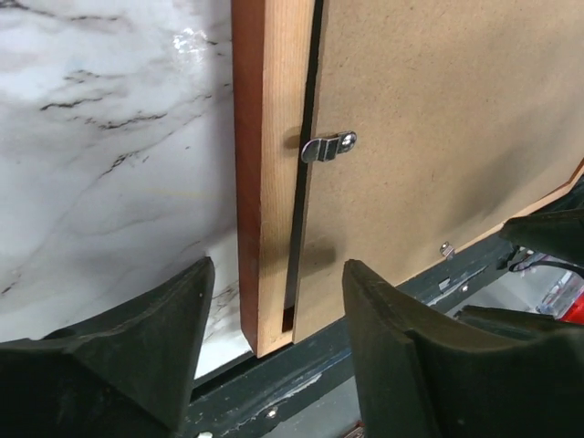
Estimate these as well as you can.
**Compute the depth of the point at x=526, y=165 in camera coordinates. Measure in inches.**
9.8in

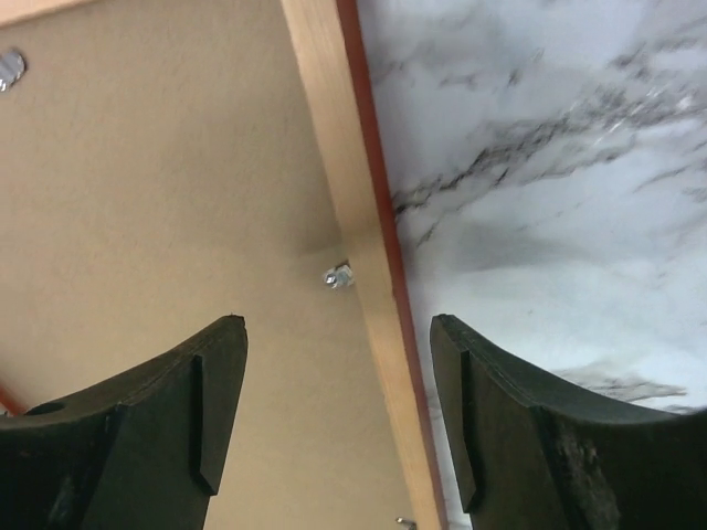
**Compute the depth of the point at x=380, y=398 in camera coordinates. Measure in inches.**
8.2in

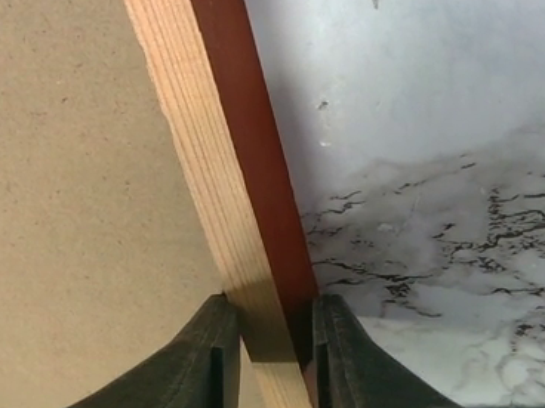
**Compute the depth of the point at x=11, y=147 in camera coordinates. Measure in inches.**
6.1in

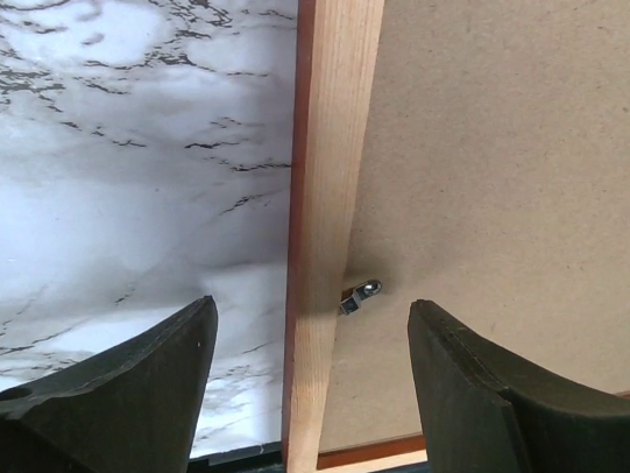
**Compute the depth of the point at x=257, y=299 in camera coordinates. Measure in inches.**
6.4in

